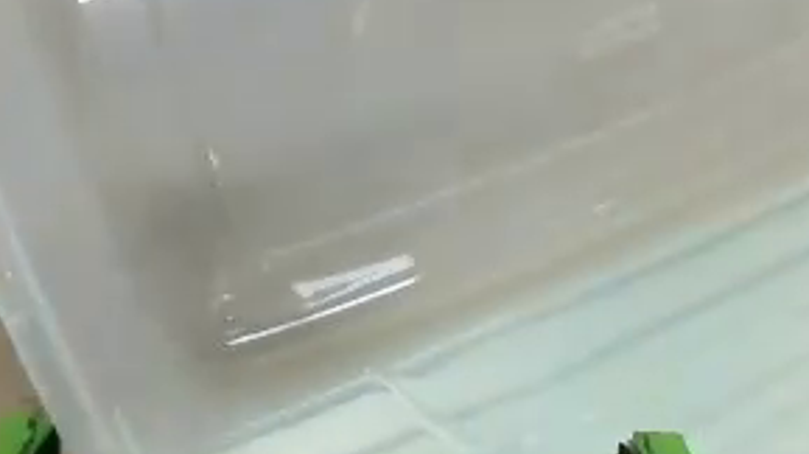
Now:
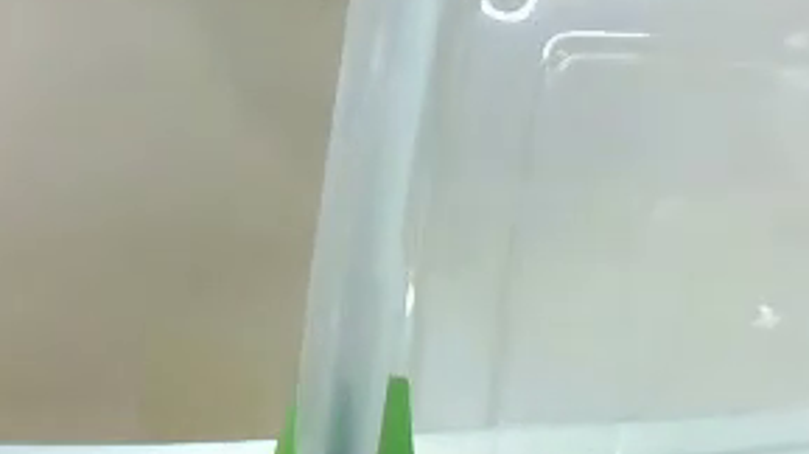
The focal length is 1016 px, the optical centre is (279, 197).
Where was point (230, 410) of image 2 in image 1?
out of view
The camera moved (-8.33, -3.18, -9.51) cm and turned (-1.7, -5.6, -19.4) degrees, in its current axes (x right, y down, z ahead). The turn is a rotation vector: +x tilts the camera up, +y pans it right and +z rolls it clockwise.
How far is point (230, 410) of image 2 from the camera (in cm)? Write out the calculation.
In image 1: out of view, so can't triangulate
Estimated depth ≈ 34.9 cm
